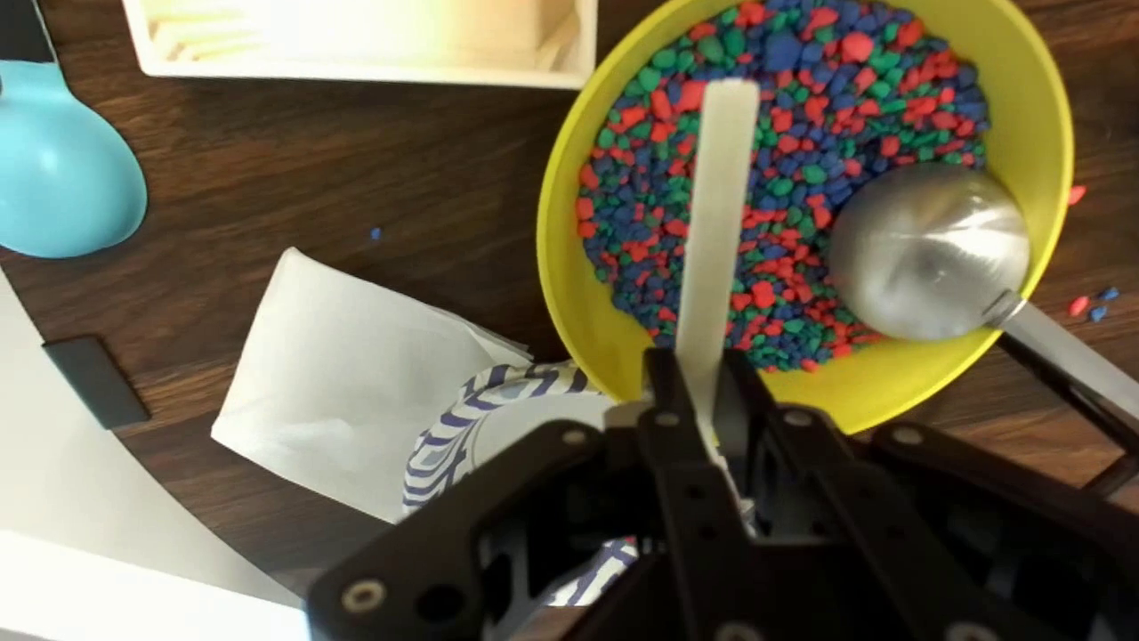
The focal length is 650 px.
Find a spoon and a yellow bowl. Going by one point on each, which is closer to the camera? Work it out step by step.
Spoon: pixel (716, 222), depth: about 14.4 cm
Yellow bowl: pixel (890, 390), depth: about 25.7 cm
Depths: 14.4 < 25.7
Closer: spoon
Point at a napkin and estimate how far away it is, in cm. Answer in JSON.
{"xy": [356, 384], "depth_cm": 30.5}
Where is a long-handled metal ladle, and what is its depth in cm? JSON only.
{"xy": [929, 250], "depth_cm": 22.2}
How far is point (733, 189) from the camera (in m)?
0.141
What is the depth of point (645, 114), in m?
0.223
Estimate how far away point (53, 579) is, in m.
0.651
